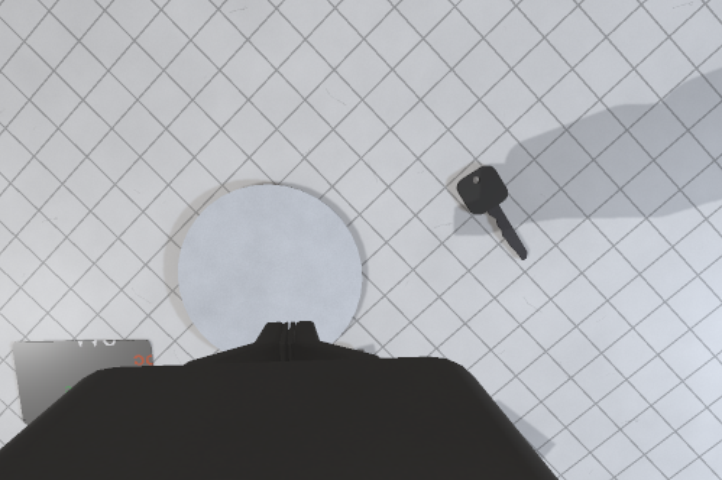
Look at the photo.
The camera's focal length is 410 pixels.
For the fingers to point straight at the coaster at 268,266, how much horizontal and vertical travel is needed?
1.7 centimetres left; 0.8 centimetres up
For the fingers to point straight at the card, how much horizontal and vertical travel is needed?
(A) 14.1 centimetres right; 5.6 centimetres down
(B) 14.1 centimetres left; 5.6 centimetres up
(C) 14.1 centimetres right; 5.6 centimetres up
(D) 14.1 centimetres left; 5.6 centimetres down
D
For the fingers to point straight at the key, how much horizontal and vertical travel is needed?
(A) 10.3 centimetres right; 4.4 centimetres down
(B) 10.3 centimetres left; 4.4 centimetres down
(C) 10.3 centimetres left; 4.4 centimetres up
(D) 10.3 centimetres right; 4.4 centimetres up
D
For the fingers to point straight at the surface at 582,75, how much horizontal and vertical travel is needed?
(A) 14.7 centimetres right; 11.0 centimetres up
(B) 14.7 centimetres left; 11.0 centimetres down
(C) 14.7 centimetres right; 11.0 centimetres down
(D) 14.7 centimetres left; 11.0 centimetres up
A
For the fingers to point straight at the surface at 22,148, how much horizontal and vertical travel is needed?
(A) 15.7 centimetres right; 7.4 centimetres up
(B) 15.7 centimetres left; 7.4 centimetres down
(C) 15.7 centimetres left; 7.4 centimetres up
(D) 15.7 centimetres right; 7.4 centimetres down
C
